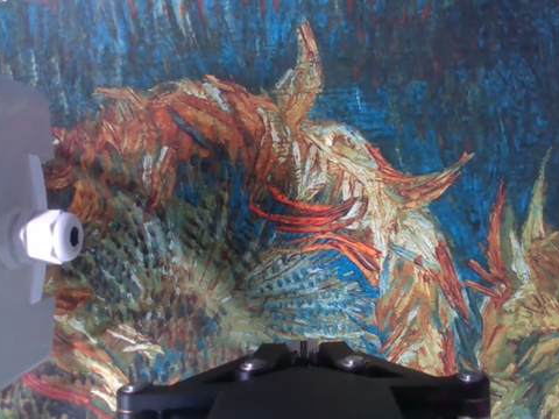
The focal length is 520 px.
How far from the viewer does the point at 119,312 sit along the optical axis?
43.4cm

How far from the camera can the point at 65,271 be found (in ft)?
1.425

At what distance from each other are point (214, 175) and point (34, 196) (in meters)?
0.152

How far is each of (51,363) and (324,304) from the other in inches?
8.75

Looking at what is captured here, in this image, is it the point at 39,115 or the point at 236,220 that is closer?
the point at 39,115

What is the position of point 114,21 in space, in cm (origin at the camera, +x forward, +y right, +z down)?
(43.2, -13.2, -15.1)

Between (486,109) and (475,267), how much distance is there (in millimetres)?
127

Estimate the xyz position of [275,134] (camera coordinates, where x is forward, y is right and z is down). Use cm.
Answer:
(42.6, -0.3, -6.1)

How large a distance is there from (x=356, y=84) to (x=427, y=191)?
4.10 inches

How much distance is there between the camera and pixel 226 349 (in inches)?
16.87

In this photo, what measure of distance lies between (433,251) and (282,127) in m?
0.159

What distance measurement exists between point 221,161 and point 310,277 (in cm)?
11.8

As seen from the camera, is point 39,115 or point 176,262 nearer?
point 39,115

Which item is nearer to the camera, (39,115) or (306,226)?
(39,115)

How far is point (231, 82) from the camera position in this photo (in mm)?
428

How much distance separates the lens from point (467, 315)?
0.418m

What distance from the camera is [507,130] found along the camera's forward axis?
0.415 m

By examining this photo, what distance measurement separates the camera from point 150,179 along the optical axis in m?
0.430

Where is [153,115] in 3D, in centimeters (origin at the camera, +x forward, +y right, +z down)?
(43.3, -10.2, -7.6)

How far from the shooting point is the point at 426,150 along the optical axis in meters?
0.419

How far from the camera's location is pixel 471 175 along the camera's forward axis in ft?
1.369
